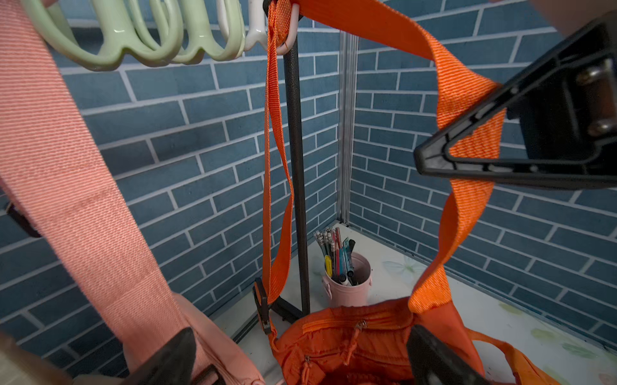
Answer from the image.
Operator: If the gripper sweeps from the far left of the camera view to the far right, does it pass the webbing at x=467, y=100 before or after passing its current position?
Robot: after
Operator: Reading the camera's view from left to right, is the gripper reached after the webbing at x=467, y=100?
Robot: no
